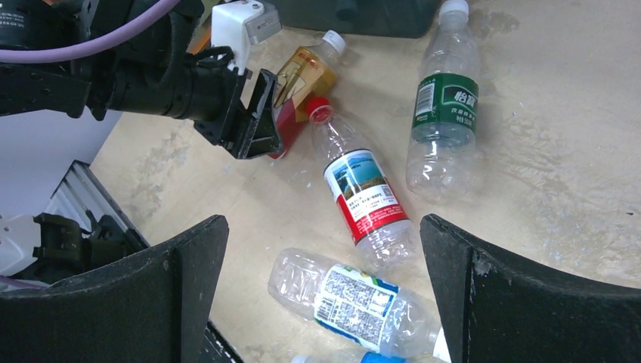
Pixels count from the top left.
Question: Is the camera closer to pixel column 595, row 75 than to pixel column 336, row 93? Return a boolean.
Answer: True

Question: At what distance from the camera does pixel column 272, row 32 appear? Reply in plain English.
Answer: Pixel column 272, row 32 lies at roughly 32.1 centimeters from the camera.

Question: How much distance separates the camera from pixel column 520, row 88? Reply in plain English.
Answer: Pixel column 520, row 88 is at a depth of 35.1 centimeters.

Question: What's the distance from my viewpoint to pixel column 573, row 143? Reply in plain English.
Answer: Measured from the camera, pixel column 573, row 143 is 31.7 centimeters away.

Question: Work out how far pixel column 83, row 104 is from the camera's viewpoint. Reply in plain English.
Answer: In camera coordinates, pixel column 83, row 104 has a depth of 24.9 centimeters.

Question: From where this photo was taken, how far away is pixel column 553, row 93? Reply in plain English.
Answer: Judging by eye, pixel column 553, row 93 is 33.6 centimeters from the camera.

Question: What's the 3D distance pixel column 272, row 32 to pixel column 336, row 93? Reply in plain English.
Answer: The direct distance between pixel column 272, row 32 and pixel column 336, row 93 works out to 15.1 centimeters.

